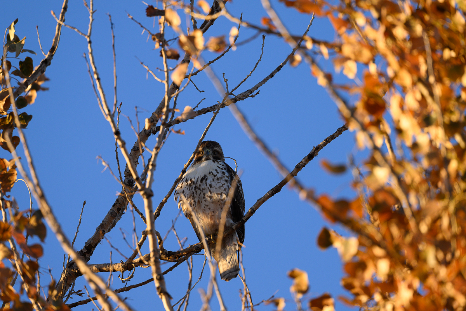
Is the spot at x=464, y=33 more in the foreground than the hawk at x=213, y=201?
yes
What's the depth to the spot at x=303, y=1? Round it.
0.98 meters
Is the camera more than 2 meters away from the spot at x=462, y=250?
no
